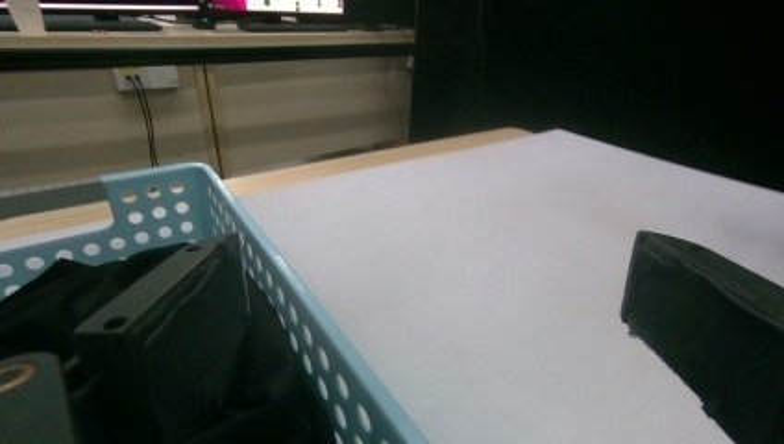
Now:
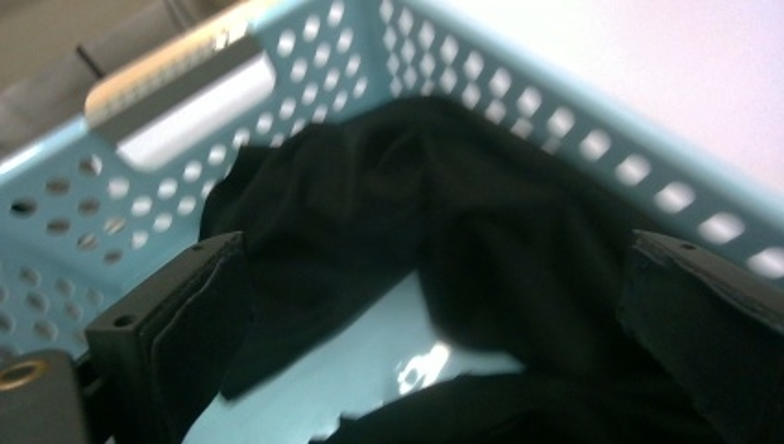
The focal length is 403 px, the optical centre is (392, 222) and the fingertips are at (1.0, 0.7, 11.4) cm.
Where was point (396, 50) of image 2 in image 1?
[214, 223]
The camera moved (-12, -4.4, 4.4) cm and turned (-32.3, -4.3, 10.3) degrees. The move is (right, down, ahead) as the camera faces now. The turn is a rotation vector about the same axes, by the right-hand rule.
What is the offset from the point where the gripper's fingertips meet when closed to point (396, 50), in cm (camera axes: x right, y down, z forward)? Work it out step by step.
Match in image 1: (214, 223)
Lens distortion: small
With the camera's turn undone = (214, 223) rotated by (32.3, 4.3, -10.3) degrees = (207, 11)
Shift in x = 207 - 396 = -189 px
Pixels from centre = 207 - 392 = -185 px
Depth = (focal length × move right - pixels from centre × move ahead) / shift = (403 × (-12) - (-185) × 4.4) / (-189) = (-4836 - (-814)) / (-189) = -4022 / (-189) = 21.3 cm
Right of the camera = (x - centre x) × depth / focal length = (396 - 392) × 21.3 / 403 = 0.2 cm
Down from the camera = (y - centre y) × depth / focal length = (50 - 222) × 21.3 / 403 = -9.1 cm
From the fingertips = (right, down, depth) - fingertips = (0.2, -9.1, 21.3) - (1.0, 0.7, 11.4) = (-0.8, -9.8, 9.9) cm
Between the fingers? no
